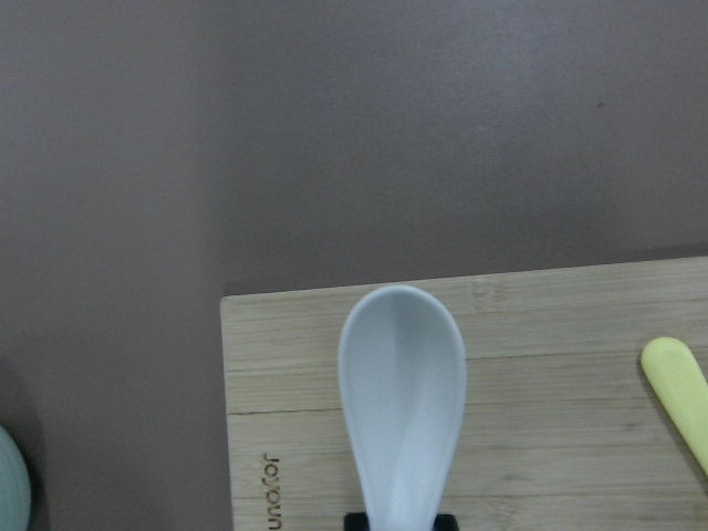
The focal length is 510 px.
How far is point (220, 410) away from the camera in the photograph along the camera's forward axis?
29.8 centimetres

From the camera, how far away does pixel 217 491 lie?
0.295 m

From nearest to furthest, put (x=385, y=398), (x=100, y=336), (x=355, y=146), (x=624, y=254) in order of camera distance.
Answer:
1. (x=385, y=398)
2. (x=624, y=254)
3. (x=355, y=146)
4. (x=100, y=336)

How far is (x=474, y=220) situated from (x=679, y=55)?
13.7cm

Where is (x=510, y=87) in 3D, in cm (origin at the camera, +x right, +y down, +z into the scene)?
(8.5, -9.7, 28.1)

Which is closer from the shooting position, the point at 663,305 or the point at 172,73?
the point at 663,305

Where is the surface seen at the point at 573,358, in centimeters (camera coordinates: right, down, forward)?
(10.6, 4.6, 24.9)

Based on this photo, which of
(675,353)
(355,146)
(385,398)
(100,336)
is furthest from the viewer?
(100,336)

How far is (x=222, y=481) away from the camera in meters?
0.295

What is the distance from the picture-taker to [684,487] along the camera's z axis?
0.238m

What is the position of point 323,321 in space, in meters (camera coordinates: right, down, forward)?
(-0.017, 0.031, 0.273)

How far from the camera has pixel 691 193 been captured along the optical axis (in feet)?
0.862

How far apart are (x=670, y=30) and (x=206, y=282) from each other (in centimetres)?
29.1

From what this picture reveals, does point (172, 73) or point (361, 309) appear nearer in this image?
point (361, 309)

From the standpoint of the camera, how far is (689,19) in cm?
26.8

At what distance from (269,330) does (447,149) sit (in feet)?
0.459

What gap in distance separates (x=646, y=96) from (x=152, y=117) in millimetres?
283

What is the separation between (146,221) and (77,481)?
16.4 centimetres

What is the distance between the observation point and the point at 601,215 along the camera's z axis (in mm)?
269

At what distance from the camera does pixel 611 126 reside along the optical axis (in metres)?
0.271

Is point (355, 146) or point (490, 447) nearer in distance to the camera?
point (490, 447)

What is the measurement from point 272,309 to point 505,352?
123 mm

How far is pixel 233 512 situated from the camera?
0.903ft
